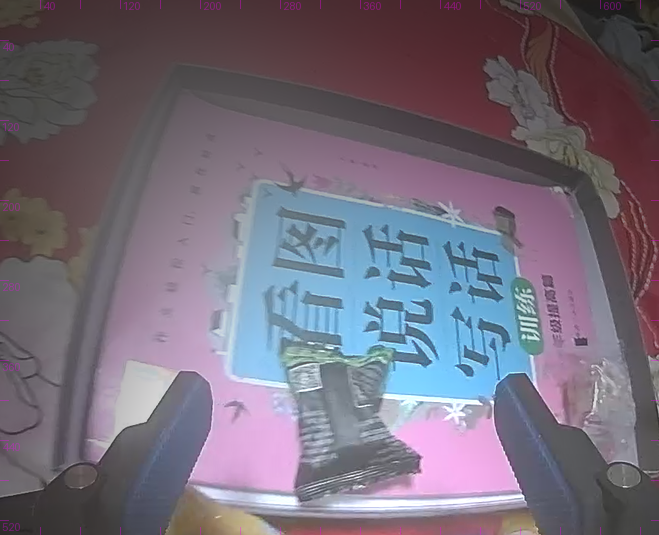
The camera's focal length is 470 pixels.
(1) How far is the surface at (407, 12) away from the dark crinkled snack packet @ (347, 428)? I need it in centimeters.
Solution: 40.6 centimeters
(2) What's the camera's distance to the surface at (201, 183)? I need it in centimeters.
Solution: 24.9 centimeters
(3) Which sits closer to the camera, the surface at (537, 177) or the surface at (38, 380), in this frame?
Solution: The surface at (38, 380)
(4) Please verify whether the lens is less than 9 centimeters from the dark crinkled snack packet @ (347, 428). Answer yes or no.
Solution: No
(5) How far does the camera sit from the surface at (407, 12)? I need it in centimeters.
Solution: 42.2 centimeters
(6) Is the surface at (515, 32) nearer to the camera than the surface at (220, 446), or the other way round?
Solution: The surface at (220, 446)
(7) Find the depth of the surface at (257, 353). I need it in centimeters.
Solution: 21.4 centimeters
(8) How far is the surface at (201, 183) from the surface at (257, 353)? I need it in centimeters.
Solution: 9.9 centimeters
